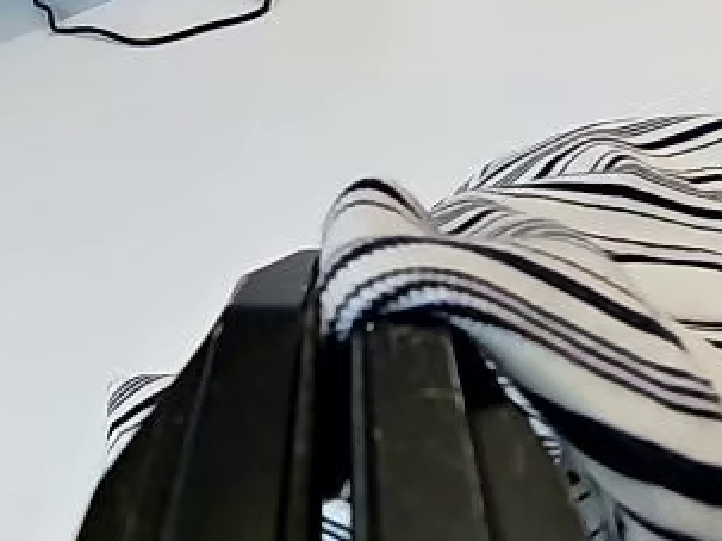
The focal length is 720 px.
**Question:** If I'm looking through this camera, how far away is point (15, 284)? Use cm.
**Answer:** 32.0 centimetres.

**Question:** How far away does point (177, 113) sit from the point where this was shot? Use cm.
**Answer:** 42.4 centimetres.

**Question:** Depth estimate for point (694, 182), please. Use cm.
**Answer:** 24.6 centimetres.

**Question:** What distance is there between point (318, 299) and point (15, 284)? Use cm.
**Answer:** 28.7 centimetres.

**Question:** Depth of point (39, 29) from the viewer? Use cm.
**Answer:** 56.5 centimetres.

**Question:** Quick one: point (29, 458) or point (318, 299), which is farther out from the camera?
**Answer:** Point (29, 458).

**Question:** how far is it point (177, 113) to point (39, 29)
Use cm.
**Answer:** 22.6 centimetres.

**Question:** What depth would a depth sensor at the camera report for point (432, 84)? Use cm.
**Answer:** 40.4 centimetres.

